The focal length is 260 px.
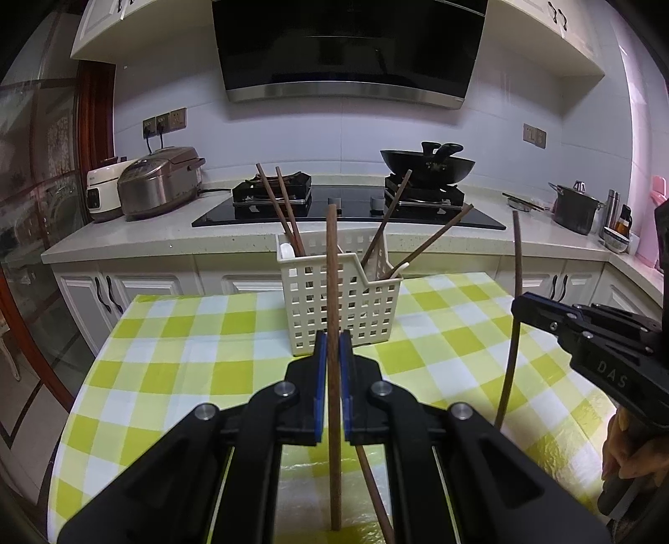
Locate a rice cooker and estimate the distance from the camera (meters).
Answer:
(159,182), 0.639 meters

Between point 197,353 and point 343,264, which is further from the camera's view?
point 197,353

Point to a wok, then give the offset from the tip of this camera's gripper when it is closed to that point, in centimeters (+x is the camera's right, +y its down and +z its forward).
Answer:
(426, 160), offset (24.4, -33.5, 46.6)

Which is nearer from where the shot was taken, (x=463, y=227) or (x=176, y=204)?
(x=463, y=227)

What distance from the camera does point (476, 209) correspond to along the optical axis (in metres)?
0.693

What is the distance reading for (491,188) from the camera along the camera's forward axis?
3.313ft

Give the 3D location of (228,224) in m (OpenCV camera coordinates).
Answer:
(-0.237, -0.115, 0.540)

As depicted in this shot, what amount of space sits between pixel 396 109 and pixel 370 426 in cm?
108.8

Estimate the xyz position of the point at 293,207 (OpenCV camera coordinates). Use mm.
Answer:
(-104, -177, 647)

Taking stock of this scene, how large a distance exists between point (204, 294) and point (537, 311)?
64.4 centimetres

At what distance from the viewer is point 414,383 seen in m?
0.295

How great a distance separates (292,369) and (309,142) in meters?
1.010

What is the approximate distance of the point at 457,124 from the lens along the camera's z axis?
87.3 centimetres

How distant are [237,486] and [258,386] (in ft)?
0.892

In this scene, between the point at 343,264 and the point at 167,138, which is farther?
the point at 167,138

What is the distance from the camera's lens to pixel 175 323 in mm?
383

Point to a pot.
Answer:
(575, 209)

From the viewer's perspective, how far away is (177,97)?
774 millimetres

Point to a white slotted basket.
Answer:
(344, 305)

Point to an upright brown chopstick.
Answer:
[332, 272]

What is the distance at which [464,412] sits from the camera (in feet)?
0.214

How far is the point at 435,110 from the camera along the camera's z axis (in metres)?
0.848
